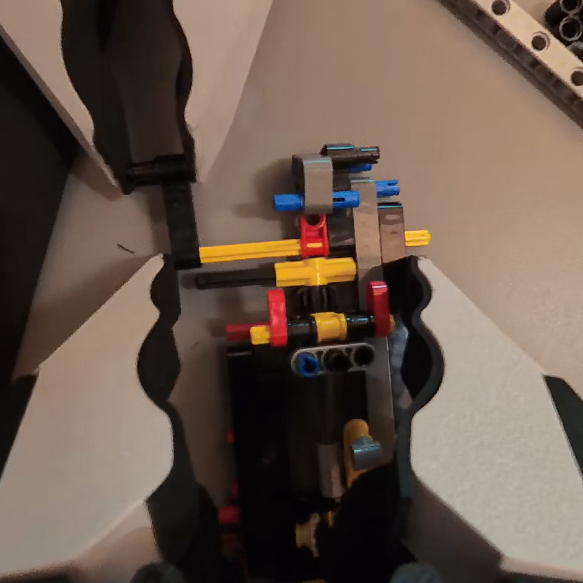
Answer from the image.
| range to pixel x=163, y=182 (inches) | 6 |
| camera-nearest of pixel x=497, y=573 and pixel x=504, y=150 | pixel x=497, y=573 |
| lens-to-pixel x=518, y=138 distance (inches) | 6 |
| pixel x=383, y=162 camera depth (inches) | 6 |
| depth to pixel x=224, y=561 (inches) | 6 |
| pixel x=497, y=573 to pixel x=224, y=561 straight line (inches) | 4 |
